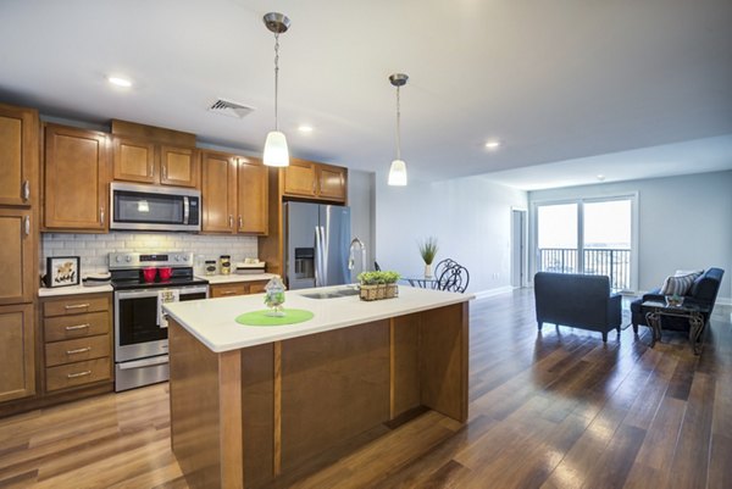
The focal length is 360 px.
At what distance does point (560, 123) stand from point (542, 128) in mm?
173

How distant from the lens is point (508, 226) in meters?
8.53

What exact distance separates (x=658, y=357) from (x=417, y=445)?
10.3ft

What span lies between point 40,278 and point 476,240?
6916 mm

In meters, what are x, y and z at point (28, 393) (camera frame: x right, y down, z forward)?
(-2.49, 1.10, 2.63)

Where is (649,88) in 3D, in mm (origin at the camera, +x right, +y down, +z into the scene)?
(2016, -1110, 2525)

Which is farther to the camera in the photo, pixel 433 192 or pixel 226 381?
pixel 433 192

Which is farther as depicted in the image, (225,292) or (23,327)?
(225,292)

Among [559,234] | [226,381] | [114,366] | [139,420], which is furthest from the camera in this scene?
[559,234]

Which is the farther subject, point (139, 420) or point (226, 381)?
point (139, 420)

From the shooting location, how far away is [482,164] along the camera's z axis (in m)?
5.03

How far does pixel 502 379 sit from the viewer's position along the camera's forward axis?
3174mm

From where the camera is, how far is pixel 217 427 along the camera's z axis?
151 cm

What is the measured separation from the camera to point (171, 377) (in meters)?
2.11

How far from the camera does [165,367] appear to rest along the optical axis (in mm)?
3207

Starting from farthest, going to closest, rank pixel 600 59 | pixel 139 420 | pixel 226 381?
pixel 139 420
pixel 600 59
pixel 226 381

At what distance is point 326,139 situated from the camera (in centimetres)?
380

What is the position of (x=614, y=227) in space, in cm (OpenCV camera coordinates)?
(541, -37, 775)

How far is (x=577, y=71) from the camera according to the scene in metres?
2.29

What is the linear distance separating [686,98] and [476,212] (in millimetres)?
4985

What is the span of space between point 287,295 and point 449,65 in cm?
186

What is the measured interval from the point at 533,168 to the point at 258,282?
203 inches

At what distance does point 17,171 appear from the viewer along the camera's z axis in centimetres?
262
